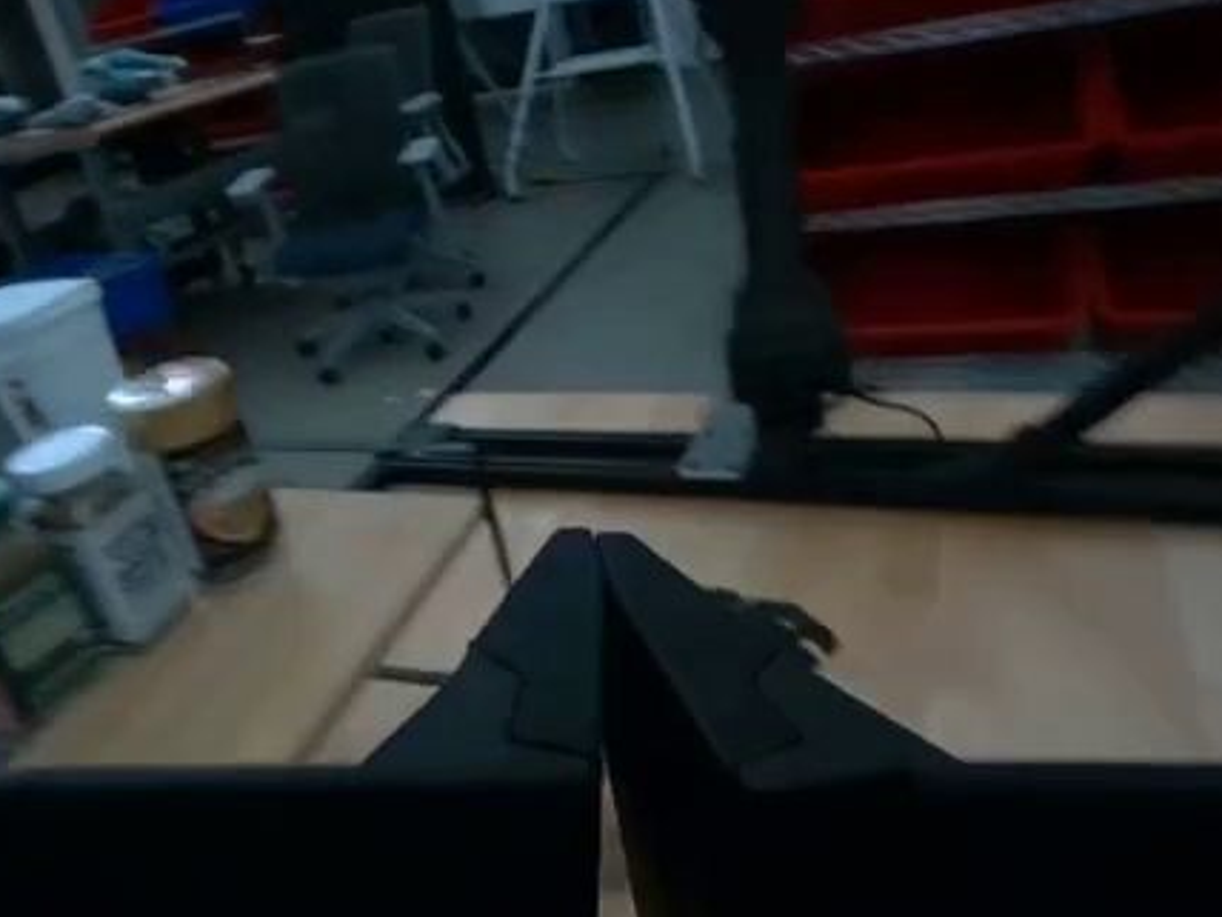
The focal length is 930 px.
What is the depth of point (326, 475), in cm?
268.3
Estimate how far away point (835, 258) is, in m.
2.06
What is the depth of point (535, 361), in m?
3.12
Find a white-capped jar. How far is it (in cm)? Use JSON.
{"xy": [95, 512], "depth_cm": 42.6}
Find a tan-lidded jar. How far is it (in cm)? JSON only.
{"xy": [172, 404], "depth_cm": 46.0}
